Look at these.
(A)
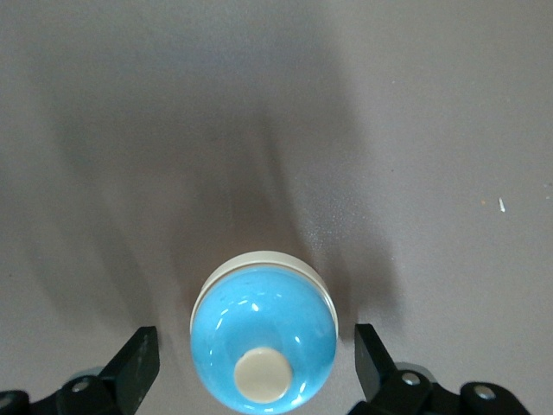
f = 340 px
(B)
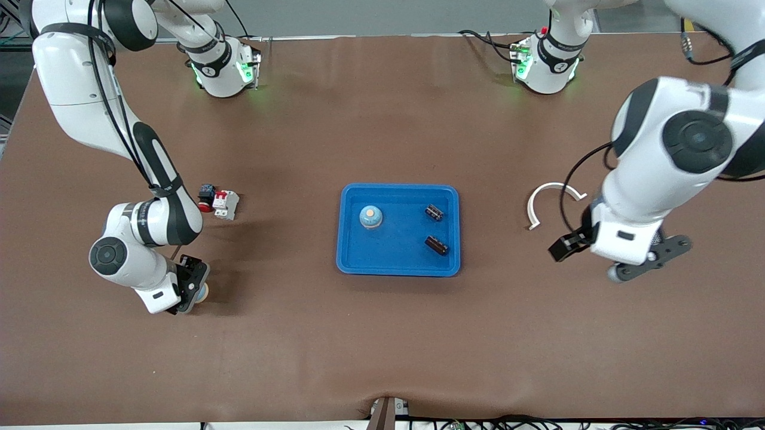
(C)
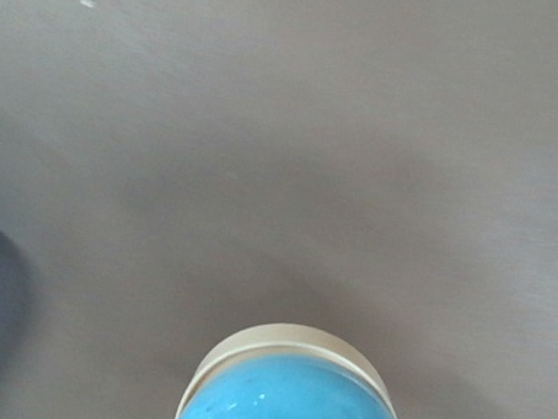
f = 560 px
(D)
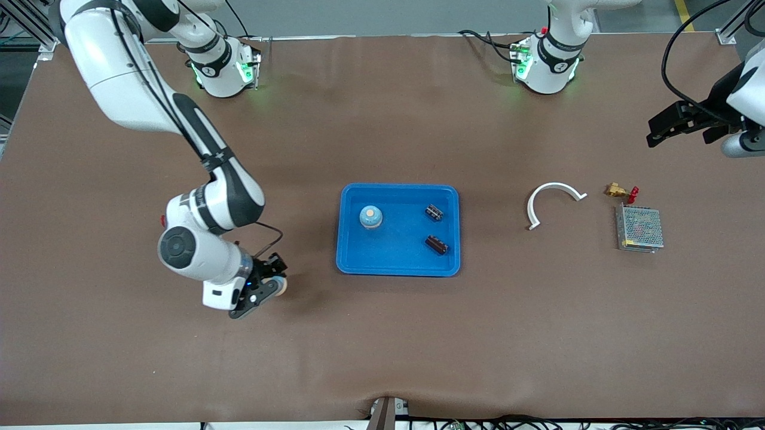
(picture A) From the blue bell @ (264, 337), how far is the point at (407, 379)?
approx 5 centimetres
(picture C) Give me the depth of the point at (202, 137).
It's roughly 24 centimetres from the lens.
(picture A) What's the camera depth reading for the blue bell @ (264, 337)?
I'd say 11 centimetres.
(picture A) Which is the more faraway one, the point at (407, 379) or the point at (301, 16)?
The point at (301, 16), it's more distant.
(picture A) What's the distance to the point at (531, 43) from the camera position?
The point at (531, 43) sits about 14 centimetres away.
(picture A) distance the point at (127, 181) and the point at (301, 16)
~10 centimetres
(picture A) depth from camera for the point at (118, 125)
Somewhere near 14 centimetres.
